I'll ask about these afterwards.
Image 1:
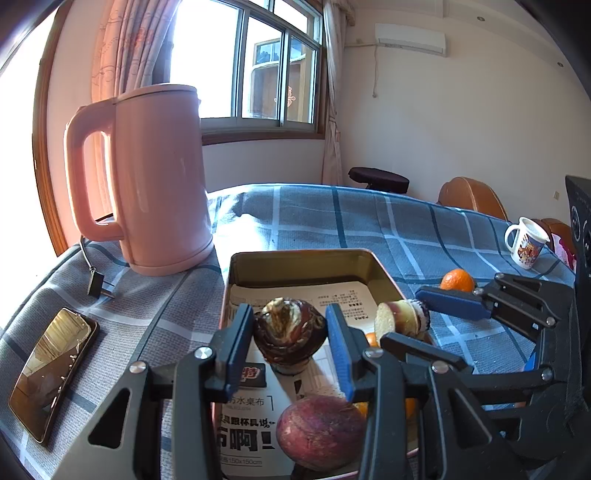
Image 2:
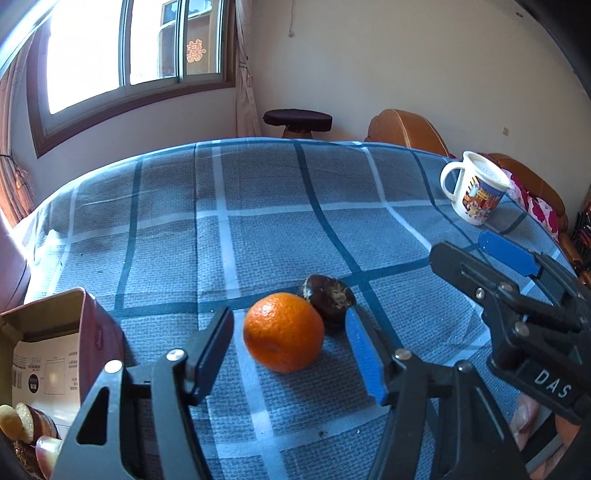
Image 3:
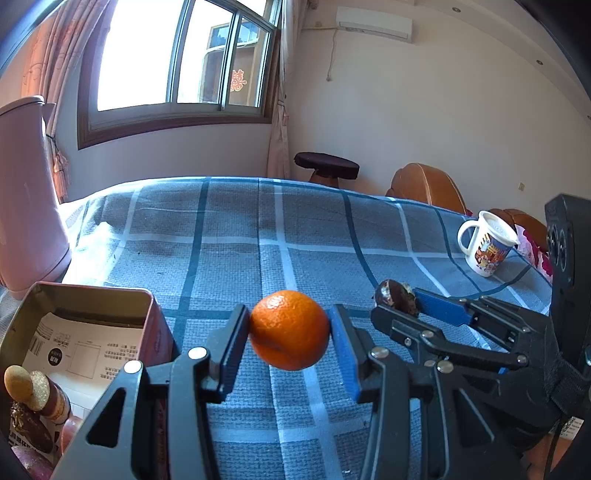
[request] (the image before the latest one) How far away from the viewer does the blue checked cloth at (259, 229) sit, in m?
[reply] 0.217 meters
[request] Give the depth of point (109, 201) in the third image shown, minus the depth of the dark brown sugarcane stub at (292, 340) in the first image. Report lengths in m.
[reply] 0.142 meters
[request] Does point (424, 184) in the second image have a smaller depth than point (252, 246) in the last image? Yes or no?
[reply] No
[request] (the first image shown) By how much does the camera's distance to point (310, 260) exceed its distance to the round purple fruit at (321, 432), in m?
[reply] 0.153 meters
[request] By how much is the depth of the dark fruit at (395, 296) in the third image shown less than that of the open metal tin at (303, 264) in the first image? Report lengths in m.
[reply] 0.092 meters
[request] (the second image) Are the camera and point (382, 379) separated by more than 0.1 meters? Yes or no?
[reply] No
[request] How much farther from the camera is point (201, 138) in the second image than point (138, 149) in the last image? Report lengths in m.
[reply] 0.668 meters
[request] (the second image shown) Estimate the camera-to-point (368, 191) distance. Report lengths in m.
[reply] 0.281 meters
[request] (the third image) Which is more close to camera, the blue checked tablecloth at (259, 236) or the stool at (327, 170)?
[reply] The blue checked tablecloth
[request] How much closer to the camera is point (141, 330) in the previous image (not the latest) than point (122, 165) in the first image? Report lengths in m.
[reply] 0.050 meters
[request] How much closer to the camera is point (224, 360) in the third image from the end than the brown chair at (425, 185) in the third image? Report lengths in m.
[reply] 1.030 meters
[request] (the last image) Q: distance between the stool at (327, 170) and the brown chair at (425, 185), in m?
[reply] 0.932 meters
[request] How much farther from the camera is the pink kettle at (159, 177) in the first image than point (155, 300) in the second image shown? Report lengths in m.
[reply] 0.059 meters
